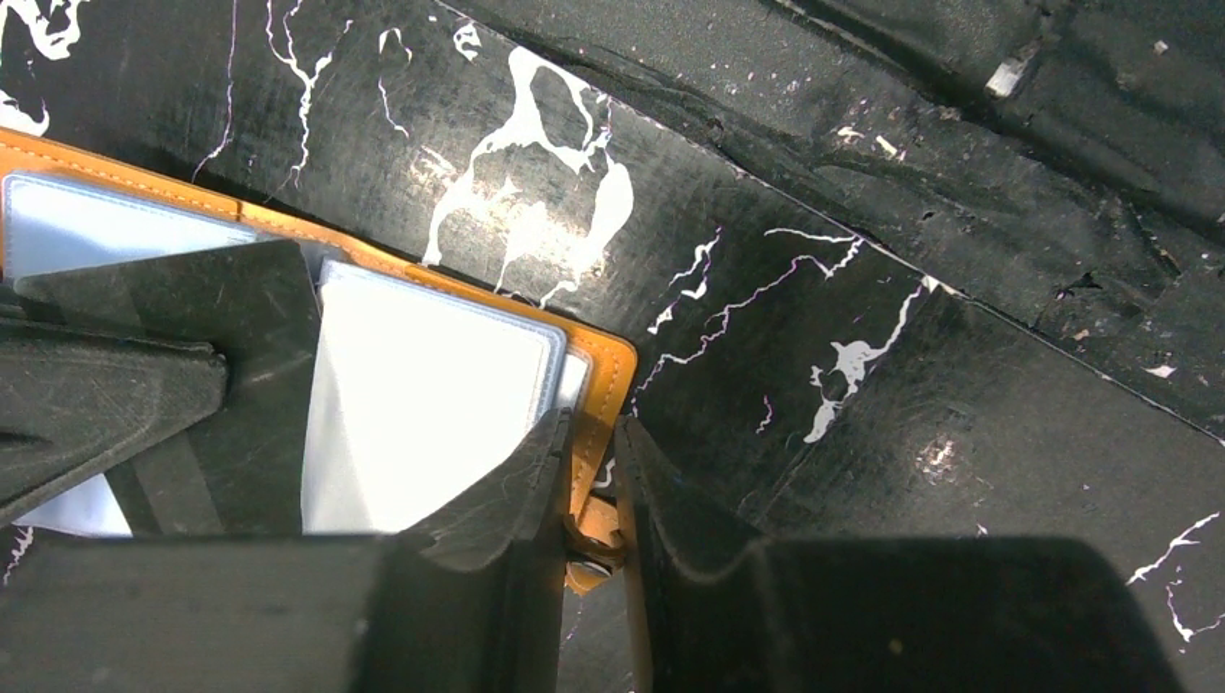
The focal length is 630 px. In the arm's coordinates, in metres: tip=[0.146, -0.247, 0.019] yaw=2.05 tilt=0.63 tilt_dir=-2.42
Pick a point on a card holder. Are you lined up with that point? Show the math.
Card holder: pixel (607, 378)
Spot straight below the gripper: (591, 426)
Error right in the picture: about 0.004 m
Error up in the picture: about 0.012 m
Picture right, in the arm's axes = (cos(yaw), sin(yaw)) = (cos(2.05), sin(2.05)) = (-0.461, 0.887)
Picture up, in the arm's axes = (-sin(yaw), cos(yaw)) = (-0.887, -0.461)
Move = error right * picture right + error up * picture up = 0.004 * (-0.461, 0.887) + 0.012 * (-0.887, -0.461) = (-0.012, -0.002) m
Target = tip + move = (0.146, -0.247) + (-0.012, -0.002) = (0.134, -0.249) m
Distance to move = sqrt((-0.012)^2 + (-0.002)^2) = 0.012 m
Lined up (within 0.02 m)? 0.012 < 0.02, so yes
